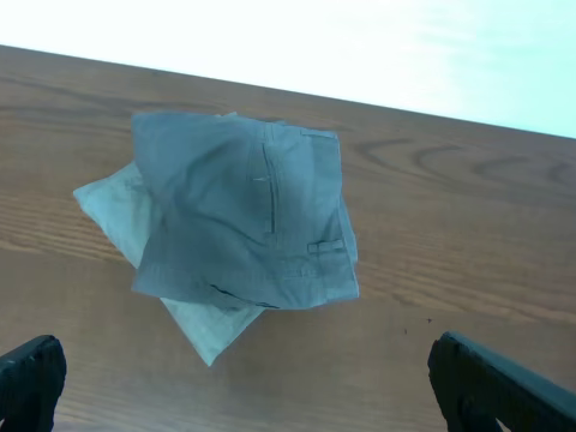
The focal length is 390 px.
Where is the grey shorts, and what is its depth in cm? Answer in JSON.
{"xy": [252, 240], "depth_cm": 43.9}
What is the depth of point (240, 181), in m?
0.449
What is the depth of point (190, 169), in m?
0.431
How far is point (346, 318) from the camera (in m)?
0.500
